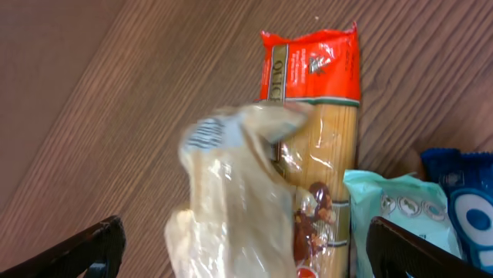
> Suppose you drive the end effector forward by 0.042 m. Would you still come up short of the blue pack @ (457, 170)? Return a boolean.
true
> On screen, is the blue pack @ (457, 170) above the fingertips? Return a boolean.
true
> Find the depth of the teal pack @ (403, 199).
0.160 m
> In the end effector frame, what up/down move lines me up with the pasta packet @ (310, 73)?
up: 0.035 m
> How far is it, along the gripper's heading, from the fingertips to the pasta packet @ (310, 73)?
0.127 m
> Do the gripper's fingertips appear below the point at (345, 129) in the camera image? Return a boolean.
true
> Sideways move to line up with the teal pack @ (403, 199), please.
right: 0.102 m
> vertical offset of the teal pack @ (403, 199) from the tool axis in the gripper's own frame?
down: 0.032 m
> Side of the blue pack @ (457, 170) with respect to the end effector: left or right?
right
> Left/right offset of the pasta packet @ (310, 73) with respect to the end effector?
right: 0.051 m
